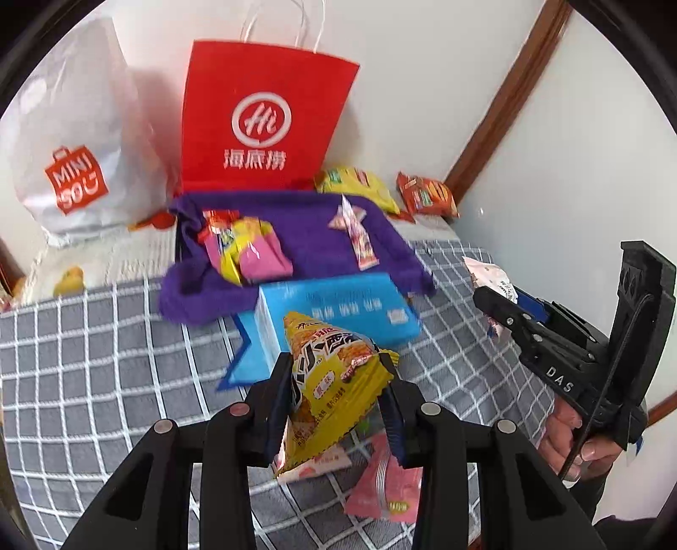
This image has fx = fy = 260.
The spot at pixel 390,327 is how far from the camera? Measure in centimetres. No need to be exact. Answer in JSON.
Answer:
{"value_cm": 26}
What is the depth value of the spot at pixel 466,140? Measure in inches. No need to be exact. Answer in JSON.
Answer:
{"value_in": 22}
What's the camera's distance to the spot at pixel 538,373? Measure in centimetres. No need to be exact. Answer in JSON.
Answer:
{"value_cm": 11}
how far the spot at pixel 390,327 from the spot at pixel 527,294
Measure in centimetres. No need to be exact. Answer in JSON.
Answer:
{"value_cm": 14}
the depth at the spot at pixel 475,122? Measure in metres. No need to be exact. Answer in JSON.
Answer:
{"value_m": 0.51}
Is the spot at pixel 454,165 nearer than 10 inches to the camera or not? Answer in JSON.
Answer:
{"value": false}
